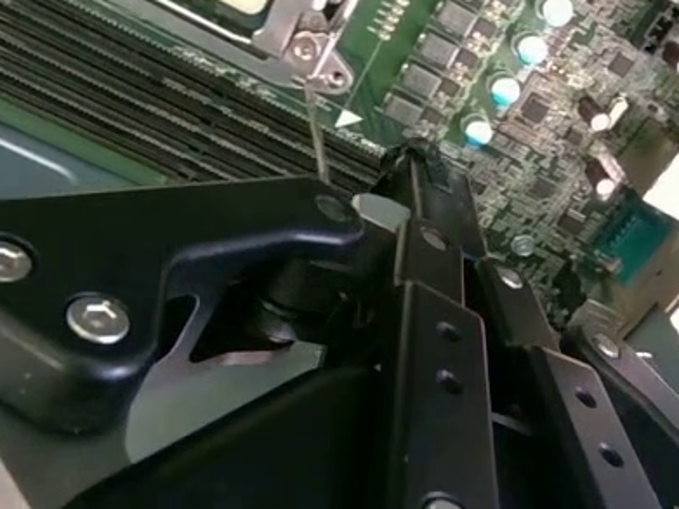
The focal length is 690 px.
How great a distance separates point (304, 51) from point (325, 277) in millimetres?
110

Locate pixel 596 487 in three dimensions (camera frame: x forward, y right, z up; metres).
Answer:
(0.077, 0.029, -0.026)

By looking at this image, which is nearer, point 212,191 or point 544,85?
point 212,191

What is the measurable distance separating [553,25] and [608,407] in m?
0.130

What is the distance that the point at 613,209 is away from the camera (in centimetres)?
22.4

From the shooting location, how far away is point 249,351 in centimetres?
11.2

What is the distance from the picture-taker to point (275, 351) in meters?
0.114

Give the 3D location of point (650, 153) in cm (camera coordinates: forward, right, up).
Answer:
(20.1, 9.4, 3.0)

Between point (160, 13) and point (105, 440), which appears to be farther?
point (160, 13)

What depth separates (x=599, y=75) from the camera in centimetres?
20.3

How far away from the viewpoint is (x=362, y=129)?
0.712 ft

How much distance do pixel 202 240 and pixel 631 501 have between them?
62 millimetres

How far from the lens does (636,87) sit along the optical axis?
20.4 cm

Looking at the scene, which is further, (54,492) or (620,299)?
(620,299)

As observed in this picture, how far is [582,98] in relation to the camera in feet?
0.677

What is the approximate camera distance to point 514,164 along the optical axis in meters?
0.220

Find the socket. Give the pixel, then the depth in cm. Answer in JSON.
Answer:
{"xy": [330, 7], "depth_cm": 19.4}

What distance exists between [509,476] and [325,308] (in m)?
0.042
